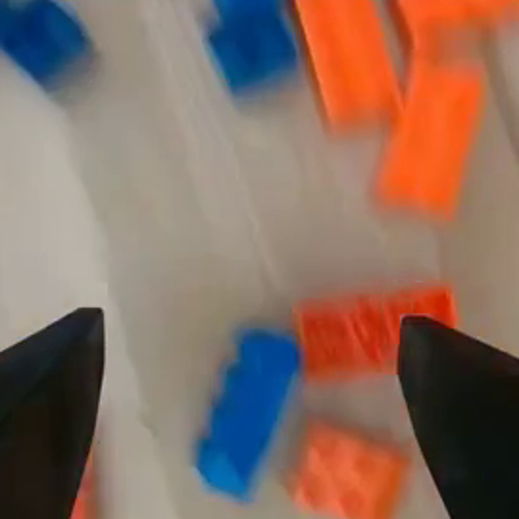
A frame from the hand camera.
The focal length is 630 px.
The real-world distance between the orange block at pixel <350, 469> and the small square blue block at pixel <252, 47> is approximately 176 millimeters.
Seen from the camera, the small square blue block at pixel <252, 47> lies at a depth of 260 millimeters.
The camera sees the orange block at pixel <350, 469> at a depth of 246 millimeters.
